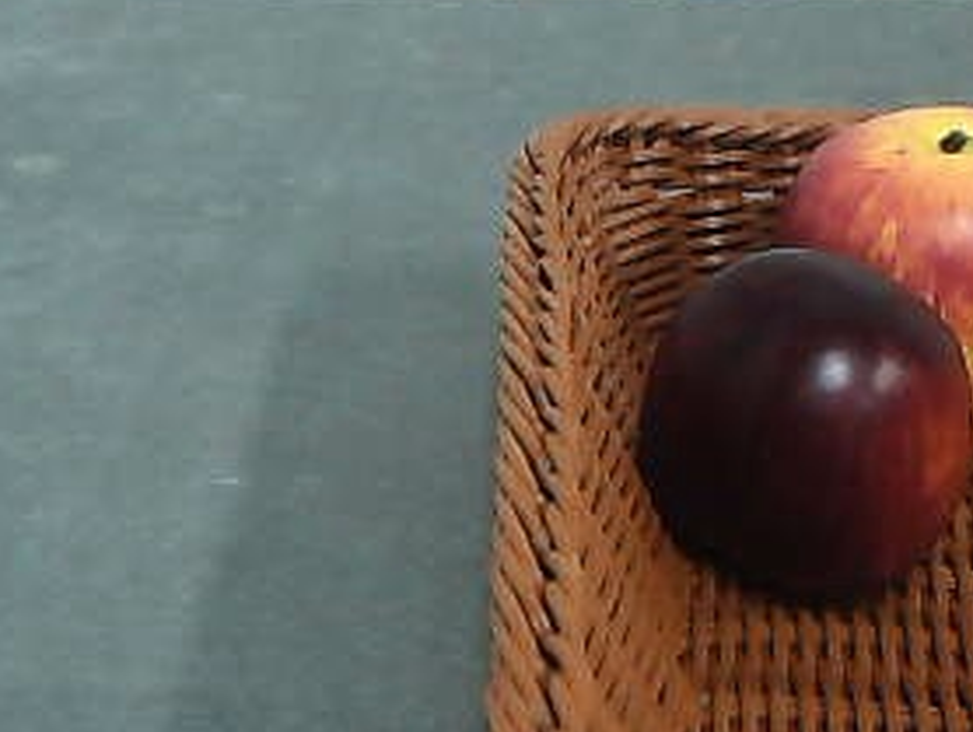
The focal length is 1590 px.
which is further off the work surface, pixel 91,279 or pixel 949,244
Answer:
pixel 949,244
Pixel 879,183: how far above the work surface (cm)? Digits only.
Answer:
7.0
